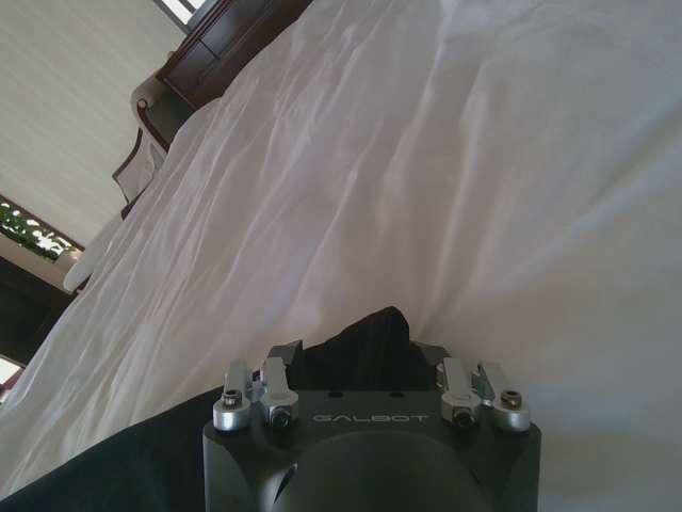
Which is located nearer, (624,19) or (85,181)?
(624,19)

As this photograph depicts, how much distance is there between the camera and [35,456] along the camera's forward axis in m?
0.457

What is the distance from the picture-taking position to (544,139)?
8.71 inches

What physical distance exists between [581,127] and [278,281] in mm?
219

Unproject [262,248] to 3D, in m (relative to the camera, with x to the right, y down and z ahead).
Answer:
(-0.065, -0.011, 0.372)

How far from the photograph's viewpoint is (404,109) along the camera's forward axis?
0.370 metres

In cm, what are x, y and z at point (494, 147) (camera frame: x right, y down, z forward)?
(9.4, -6.7, 24.8)

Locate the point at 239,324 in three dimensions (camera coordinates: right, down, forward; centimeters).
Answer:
(-7.4, 4.9, 31.7)

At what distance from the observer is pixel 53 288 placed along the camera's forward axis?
4468 millimetres

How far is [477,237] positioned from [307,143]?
0.952 feet

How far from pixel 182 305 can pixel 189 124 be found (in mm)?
1203

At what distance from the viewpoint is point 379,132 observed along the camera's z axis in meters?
0.372

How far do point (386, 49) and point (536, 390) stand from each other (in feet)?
1.458

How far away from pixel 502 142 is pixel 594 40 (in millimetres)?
75

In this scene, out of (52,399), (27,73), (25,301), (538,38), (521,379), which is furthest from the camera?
(25,301)

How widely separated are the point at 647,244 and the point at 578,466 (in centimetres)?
8.5

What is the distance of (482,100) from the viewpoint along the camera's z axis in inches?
11.39

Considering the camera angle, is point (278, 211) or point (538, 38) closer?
point (538, 38)

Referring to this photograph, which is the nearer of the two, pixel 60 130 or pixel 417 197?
pixel 417 197

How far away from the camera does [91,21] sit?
2.985 metres

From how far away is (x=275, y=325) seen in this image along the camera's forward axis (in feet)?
0.950

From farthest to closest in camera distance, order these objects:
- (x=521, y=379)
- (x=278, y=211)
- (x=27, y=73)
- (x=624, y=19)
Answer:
(x=27, y=73) → (x=278, y=211) → (x=624, y=19) → (x=521, y=379)

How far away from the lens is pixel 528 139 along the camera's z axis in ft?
0.756
